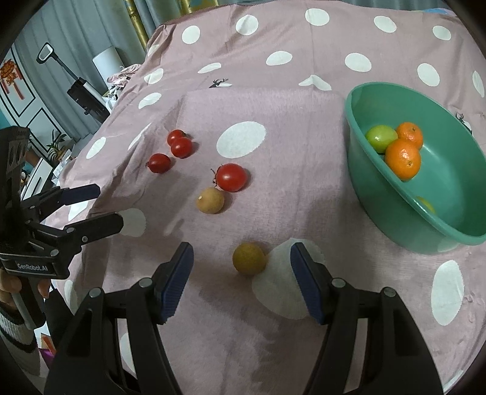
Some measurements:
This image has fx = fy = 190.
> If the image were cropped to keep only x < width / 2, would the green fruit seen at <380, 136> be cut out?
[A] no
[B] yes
B
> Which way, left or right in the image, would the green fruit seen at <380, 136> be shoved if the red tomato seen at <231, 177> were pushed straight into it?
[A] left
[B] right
B
